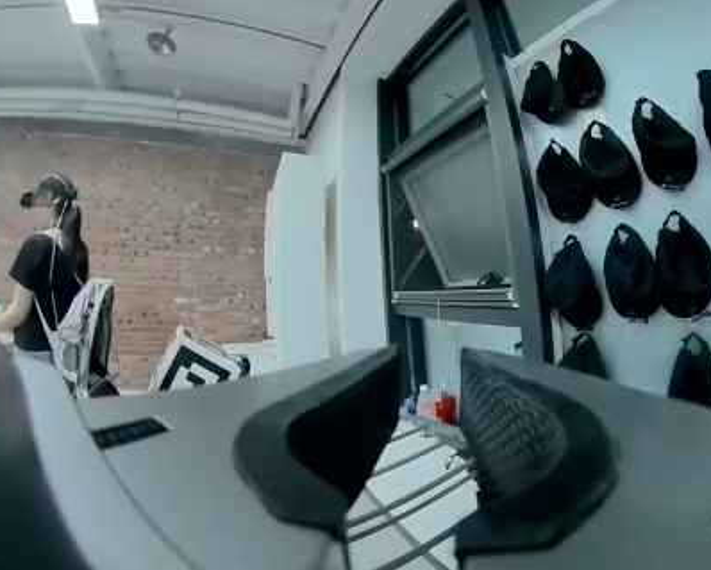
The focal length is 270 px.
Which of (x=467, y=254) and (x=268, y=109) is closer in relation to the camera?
(x=467, y=254)

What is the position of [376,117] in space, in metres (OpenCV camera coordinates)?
(0.094, -1.109, 1.590)

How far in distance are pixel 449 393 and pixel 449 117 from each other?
1.355 metres

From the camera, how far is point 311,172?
57.39 inches

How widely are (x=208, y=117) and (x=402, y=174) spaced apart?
68.63 inches

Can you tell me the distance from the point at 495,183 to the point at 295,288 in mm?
1094

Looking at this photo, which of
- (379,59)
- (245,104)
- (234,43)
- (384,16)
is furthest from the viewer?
(245,104)

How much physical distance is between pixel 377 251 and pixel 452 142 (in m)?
0.750

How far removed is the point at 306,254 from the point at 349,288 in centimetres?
29.1

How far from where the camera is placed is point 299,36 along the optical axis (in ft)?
4.880

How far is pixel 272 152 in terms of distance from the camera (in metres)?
2.470

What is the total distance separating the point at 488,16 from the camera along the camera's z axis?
685mm

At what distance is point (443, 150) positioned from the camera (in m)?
1.179

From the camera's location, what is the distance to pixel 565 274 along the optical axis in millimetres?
613

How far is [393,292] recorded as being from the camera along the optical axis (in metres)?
1.545

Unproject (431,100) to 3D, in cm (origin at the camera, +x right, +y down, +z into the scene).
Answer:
(42.0, -110.9, 134.8)

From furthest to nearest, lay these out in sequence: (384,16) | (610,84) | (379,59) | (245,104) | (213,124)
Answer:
(245,104) > (213,124) > (379,59) > (384,16) > (610,84)

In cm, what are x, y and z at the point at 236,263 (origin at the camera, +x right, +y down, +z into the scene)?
(-103.1, -15.6, 238.6)

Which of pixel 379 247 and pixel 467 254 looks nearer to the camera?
pixel 467 254

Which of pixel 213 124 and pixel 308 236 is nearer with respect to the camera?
pixel 308 236

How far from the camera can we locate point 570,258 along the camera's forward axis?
613 millimetres

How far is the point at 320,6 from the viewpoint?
1.212 meters

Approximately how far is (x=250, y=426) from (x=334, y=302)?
1.487m
